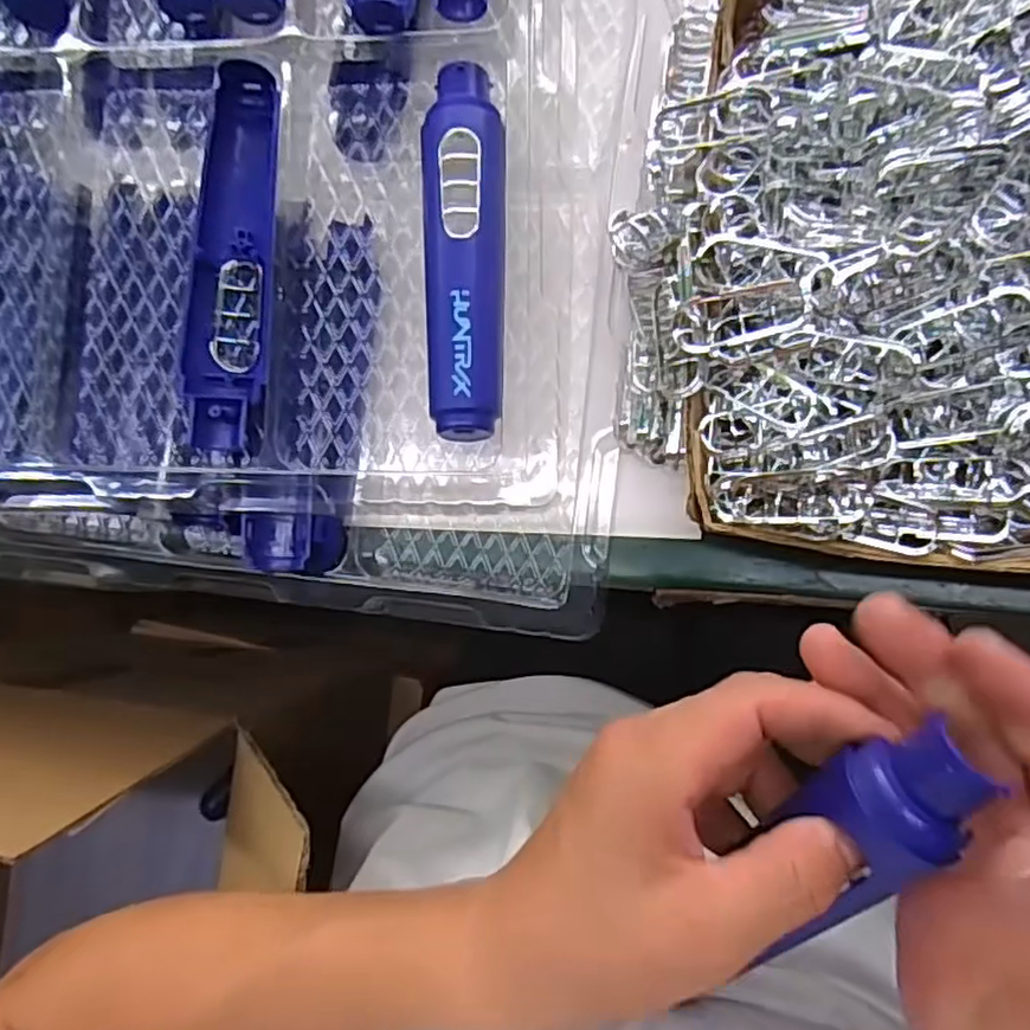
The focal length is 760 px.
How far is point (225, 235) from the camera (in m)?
0.335
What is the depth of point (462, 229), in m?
0.327
